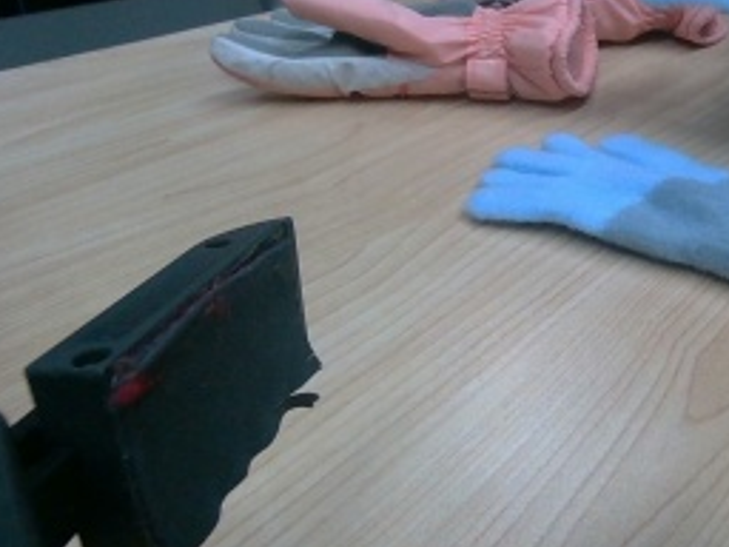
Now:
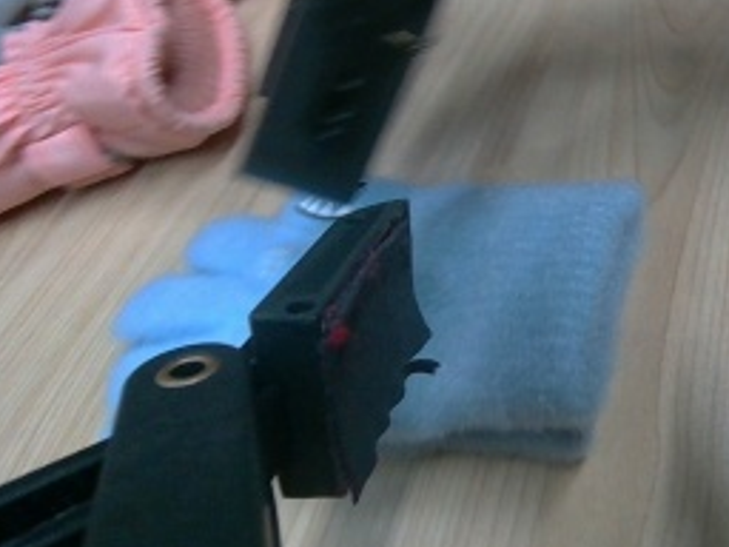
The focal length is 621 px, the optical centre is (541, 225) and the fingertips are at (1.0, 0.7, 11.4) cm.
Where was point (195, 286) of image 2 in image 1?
[540, 155]
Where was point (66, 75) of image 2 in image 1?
[514, 30]
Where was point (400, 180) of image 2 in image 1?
[691, 153]
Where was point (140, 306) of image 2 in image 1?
[507, 153]
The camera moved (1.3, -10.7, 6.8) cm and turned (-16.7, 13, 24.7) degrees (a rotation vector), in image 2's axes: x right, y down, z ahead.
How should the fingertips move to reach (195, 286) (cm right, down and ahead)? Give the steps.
In image 1: (540, 155)
Lens distortion: small
With the camera's turn undone = (540, 155) rotated by (16.7, -13, -24.7) degrees = (320, 0)
Shift in y = 0 - 286 = -286 px
Pixels from centre = 0 - 225 = -225 px
Depth = (focal length · move down - pixels from centre · move ahead) / shift = (621 · (-10.7) - (-225) · 6.8) / (-286) = (-6644.7 - (-1530)) / (-286) = -5114.7 / (-286) = 17.9 cm
Right of the camera = (x - centre x) · depth / focal length = (195 - 541) · 17.9 / 621 = -10.0 cm
Down from the camera = (y - centre y) · depth / focal length = (286 - 225) · 17.9 / 621 = 1.8 cm
From the fingertips = (right, down, depth) - fingertips = (-10.0, 1.8, 17.9) - (1.0, 0.7, 11.4) = (-11.0, 1.1, 6.5) cm
Would closing now pinch that exact spot? no
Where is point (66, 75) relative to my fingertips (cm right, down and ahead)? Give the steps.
In image 1: (514, 30)
Lens distortion: small
With the camera's turn undone = (514, 30) rotated by (16.7, -13, -24.7) degrees = (215, -138)
Shift in y = -138 - 75 = -213 px
Pixels from centre = -138 - 225 = -363 px
Depth = (focal length · move down - pixels from centre · move ahead) / shift = (621 · (-10.7) - (-363) · 6.8) / (-213) = (-6644.7 - (-2468.4)) / (-213) = -4176.3 / (-213) = 19.6 cm
Right of the camera ≈ -15.2 cm
Down from the camera ≈ -4.8 cm
From the fingertips = (right, down, depth) - fingertips = (-15.2, -4.8, 19.6) - (1.0, 0.7, 11.4) = (-16.2, -5.5, 8.2) cm
Would closing now pinch that exact spot? no
